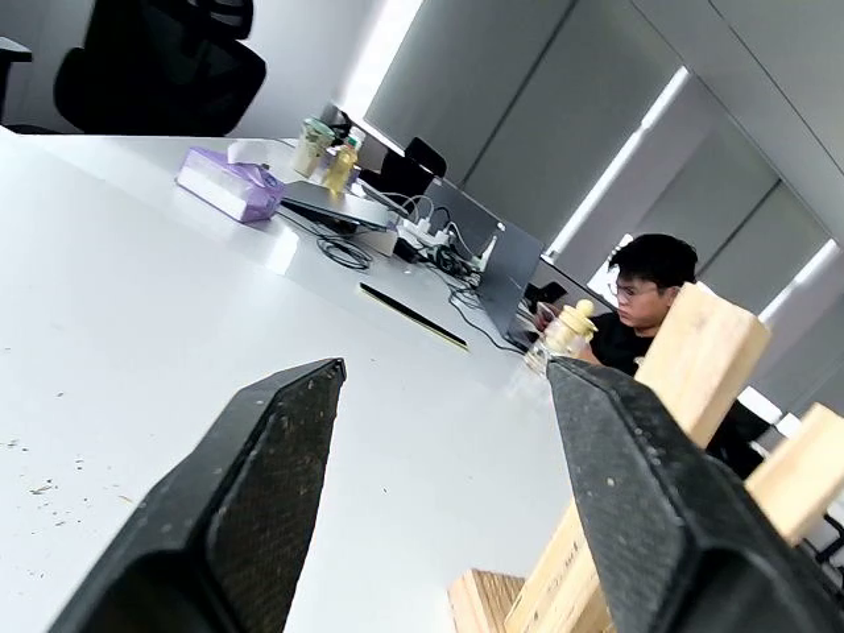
What would you say the width of the purple tissue box located at (x=241, y=190) is? I need it in inches. -> Approx. 3 inches.
What's the camera's distance to the purple tissue box located at (x=241, y=190)? I need it in inches. -> Approx. 21 inches.
Where along the depth axis is the bottle located at (x=567, y=335), counting from the camera? I need it in inches. -> Approx. 33 inches.
